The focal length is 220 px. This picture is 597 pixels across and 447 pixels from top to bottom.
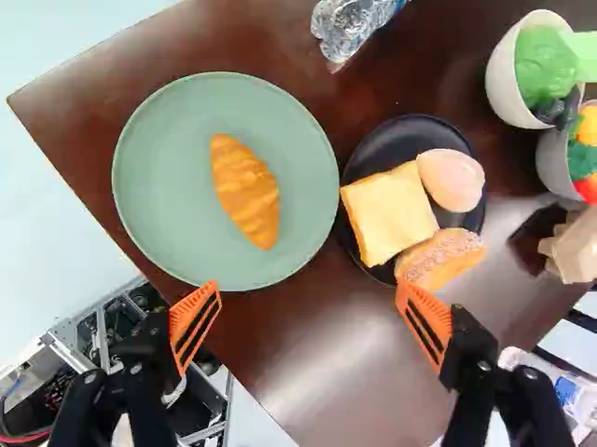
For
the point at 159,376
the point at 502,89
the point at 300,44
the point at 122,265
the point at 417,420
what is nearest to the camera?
the point at 159,376

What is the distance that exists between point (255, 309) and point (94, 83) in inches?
12.76

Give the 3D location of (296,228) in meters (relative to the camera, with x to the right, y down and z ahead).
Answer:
(-0.016, -0.005, 0.301)

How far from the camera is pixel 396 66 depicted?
1.039 feet

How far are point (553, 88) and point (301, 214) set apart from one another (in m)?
0.378

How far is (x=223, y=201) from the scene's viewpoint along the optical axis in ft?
0.816

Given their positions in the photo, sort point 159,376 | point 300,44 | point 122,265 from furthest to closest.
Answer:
point 122,265 > point 300,44 > point 159,376

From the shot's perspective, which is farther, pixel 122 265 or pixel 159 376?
pixel 122 265

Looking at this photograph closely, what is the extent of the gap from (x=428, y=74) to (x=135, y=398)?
18.21 inches

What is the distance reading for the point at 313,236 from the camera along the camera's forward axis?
0.301 meters

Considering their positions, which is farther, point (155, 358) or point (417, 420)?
point (417, 420)

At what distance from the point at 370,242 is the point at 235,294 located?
0.635ft

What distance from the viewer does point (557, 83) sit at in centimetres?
27.9

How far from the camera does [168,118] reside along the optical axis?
9.80 inches

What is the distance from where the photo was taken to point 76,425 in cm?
8.1

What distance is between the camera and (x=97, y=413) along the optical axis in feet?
0.307

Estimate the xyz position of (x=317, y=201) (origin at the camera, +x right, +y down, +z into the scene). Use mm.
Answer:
(13, -42, 300)

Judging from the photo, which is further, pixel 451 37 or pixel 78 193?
pixel 451 37

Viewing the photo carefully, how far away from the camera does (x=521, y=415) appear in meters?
0.090

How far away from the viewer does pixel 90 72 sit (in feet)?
0.769

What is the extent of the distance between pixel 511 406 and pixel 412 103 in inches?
14.22

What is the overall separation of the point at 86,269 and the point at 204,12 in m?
1.048

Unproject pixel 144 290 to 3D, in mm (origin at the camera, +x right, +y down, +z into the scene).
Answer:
(-637, 224, 864)
